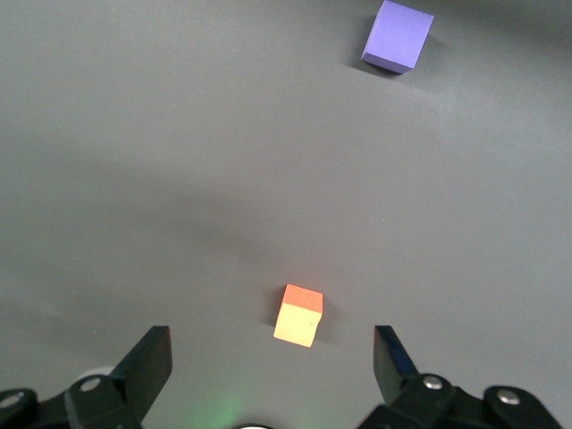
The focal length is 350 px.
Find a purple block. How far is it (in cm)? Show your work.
Location: (399, 30)
Opposite edges: (372, 28), (422, 47)
Apparent size = sqrt((422 - 372)^2 + (47 - 28)^2) = 53 px
Actual size ≈ 6.4 cm
Distance = focal length * actual size / apparent size = 350 * 6.4 / 53 = 42.3 cm
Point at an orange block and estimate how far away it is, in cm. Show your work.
Location: (302, 304)
Opposite edges: (292, 342), (306, 290)
Apparent size = sqrt((306 - 292)^2 + (342 - 290)^2) = 54 px
Actual size ≈ 8.3 cm
Distance = focal length * actual size / apparent size = 350 * 8.3 / 54 = 53.8 cm
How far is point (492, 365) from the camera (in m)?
0.57
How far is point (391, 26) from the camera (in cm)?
40.5
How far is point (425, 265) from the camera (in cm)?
53.6
